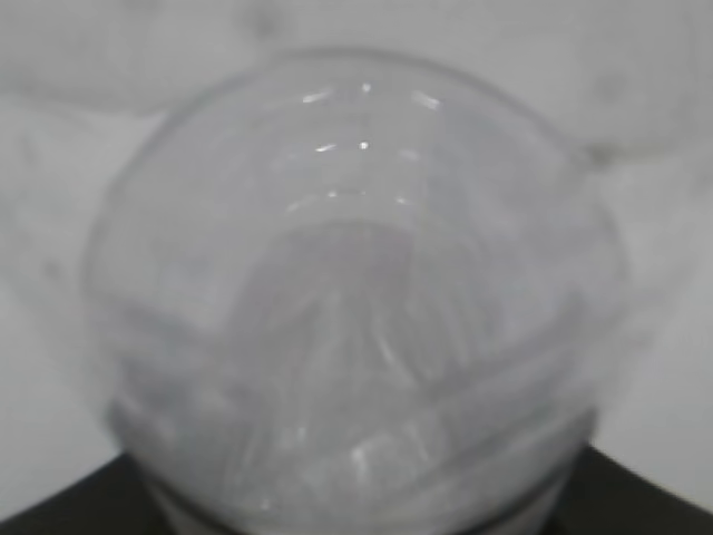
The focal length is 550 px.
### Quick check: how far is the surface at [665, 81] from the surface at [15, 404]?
About 34.4 cm.

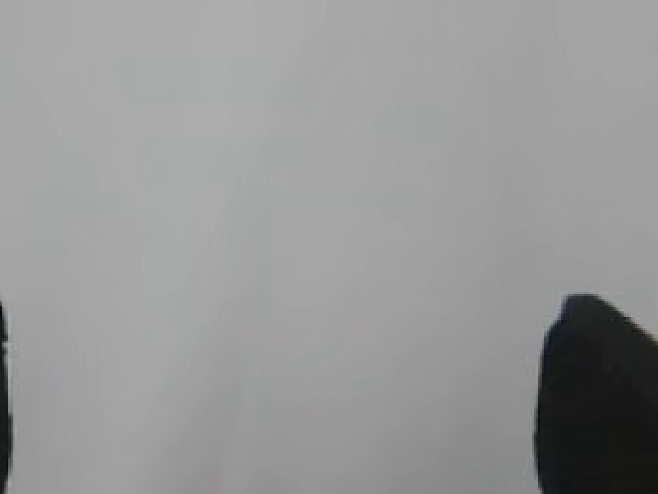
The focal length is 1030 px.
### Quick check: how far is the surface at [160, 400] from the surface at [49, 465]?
About 3.8 cm.

